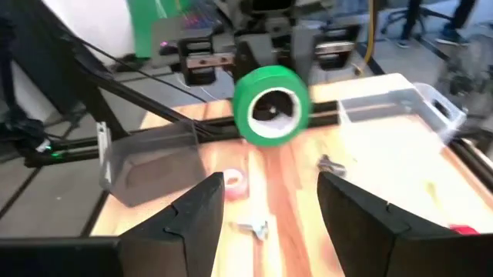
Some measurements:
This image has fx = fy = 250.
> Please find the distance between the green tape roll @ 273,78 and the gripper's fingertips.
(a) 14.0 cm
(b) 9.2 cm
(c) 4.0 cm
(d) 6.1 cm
(b)
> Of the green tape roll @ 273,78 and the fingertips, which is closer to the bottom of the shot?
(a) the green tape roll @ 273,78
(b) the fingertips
(b)
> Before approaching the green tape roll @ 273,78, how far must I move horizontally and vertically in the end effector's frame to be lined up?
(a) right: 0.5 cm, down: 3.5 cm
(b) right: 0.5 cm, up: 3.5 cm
(b)
